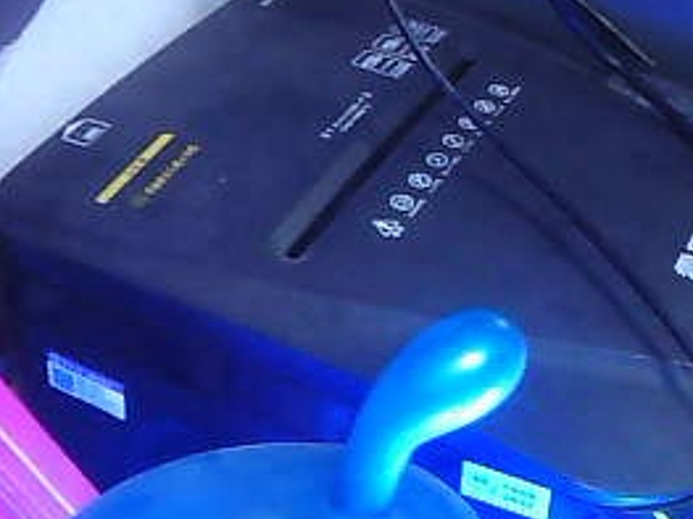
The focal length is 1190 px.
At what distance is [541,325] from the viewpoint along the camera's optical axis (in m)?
0.57

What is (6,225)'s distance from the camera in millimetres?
622

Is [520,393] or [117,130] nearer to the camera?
[520,393]

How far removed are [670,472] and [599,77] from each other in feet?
1.01

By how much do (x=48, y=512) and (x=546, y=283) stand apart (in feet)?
0.89

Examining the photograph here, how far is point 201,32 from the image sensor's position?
762 mm

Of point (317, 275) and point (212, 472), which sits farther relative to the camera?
point (317, 275)

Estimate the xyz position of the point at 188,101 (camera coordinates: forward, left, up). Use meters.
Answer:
(0.702, 0.092, 0.092)

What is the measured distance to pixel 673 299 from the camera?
59.9cm

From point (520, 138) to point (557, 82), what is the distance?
0.226ft

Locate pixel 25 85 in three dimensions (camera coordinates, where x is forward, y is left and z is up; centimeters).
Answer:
(69.5, 18.5, 10.0)

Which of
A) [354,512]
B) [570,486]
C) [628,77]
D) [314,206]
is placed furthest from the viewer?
[628,77]

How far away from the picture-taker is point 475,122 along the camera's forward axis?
691 millimetres

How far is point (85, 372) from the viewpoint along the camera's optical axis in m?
0.65

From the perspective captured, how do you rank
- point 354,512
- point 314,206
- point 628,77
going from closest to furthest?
point 354,512 < point 314,206 < point 628,77

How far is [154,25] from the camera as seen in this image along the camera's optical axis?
766 mm

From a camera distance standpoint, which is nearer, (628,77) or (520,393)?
(520,393)

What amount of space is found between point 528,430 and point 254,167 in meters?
0.22

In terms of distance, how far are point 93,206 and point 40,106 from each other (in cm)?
10.9

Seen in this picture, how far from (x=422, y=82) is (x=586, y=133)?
0.335ft

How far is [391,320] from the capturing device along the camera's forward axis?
570 mm

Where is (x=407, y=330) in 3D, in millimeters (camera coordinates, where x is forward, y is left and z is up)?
(564, -29, -34)

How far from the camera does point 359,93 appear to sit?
713 mm
